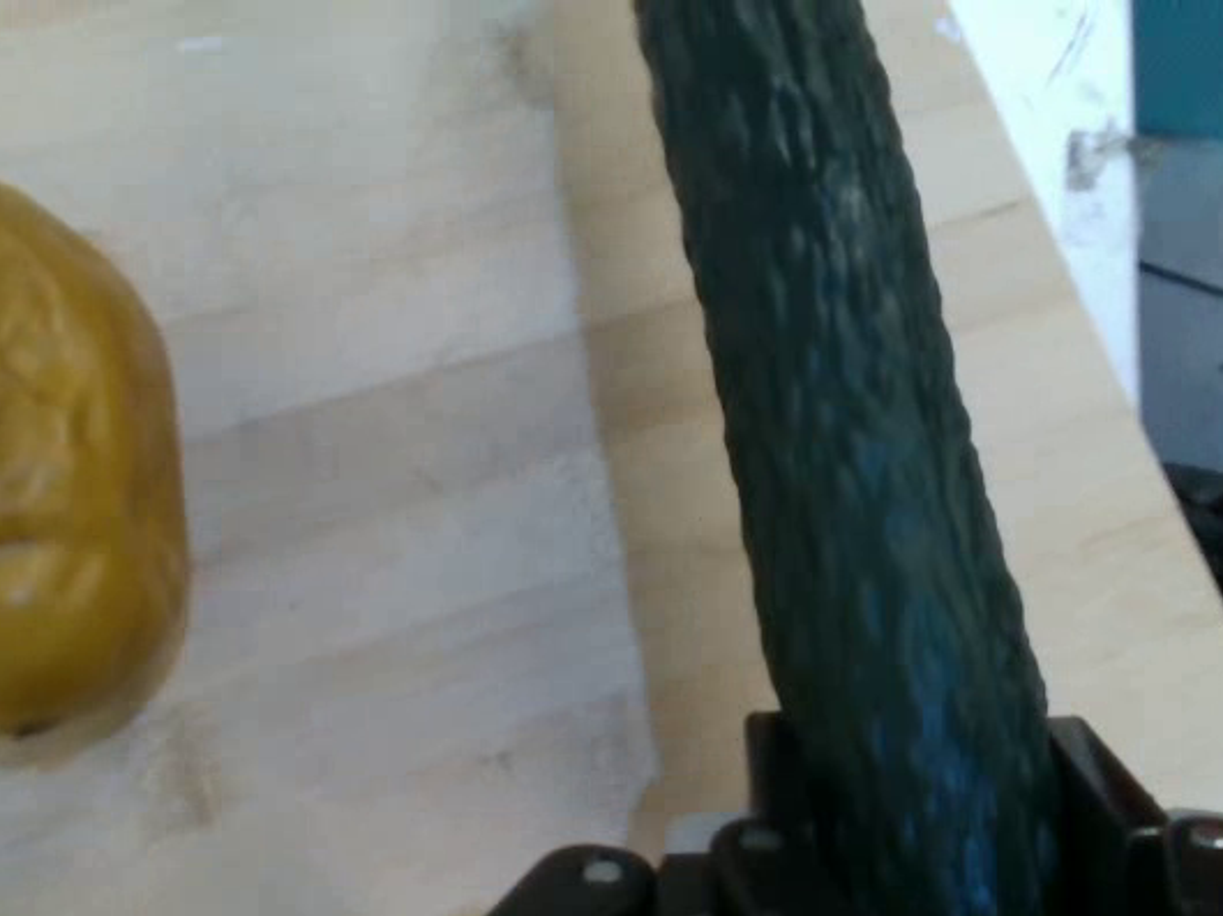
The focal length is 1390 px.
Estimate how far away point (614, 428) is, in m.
0.27
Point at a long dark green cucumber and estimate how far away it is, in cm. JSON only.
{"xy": [850, 462], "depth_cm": 16.6}
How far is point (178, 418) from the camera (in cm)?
26.6
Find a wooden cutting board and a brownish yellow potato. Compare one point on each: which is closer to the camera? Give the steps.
Wooden cutting board: at (391, 580), depth ≈ 26.2 cm
Brownish yellow potato: at (31, 474), depth ≈ 20.5 cm
Depths: 20.5 < 26.2
Answer: brownish yellow potato
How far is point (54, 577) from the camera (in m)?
0.21
